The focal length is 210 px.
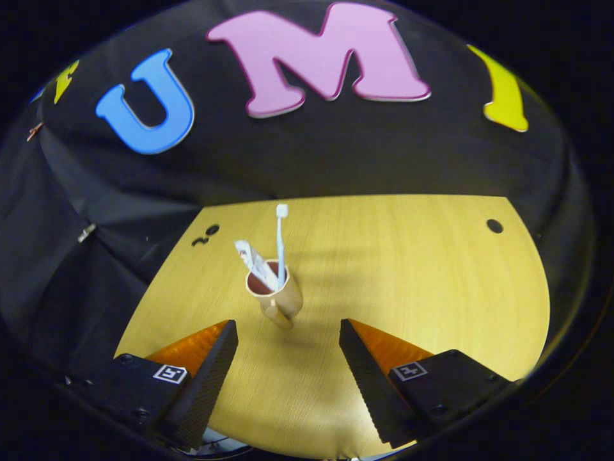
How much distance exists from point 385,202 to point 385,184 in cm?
6.5

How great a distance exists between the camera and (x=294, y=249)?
0.509 meters

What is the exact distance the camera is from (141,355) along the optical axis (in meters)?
0.320

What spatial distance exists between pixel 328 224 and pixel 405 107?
38.3cm

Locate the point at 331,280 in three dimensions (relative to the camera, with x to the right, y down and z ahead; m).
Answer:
(0.053, 0.119, 0.418)

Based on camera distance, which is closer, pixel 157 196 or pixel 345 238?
pixel 345 238

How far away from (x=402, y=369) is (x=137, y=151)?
712mm

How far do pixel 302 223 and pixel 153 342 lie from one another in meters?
0.584

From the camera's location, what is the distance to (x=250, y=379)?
0.276 meters

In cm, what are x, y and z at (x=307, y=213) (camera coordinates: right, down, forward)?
(0.2, -5.7, 60.3)

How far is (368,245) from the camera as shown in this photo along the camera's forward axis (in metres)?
0.464

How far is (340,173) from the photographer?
19.77 inches

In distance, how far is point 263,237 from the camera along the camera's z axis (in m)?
0.568

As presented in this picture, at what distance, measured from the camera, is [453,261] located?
0.366 m

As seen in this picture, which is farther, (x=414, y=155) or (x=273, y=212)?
(x=273, y=212)

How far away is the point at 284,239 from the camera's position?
545 mm

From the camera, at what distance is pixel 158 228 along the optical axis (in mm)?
709

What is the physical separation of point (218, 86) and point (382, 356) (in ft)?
1.601

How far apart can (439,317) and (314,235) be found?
1.215ft

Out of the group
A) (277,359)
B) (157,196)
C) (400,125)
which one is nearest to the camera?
(277,359)

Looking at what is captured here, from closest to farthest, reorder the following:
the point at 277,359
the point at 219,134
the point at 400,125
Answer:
the point at 277,359
the point at 400,125
the point at 219,134

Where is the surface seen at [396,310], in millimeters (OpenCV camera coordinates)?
(171, 167, 332)

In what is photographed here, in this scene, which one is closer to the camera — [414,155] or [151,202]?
[414,155]
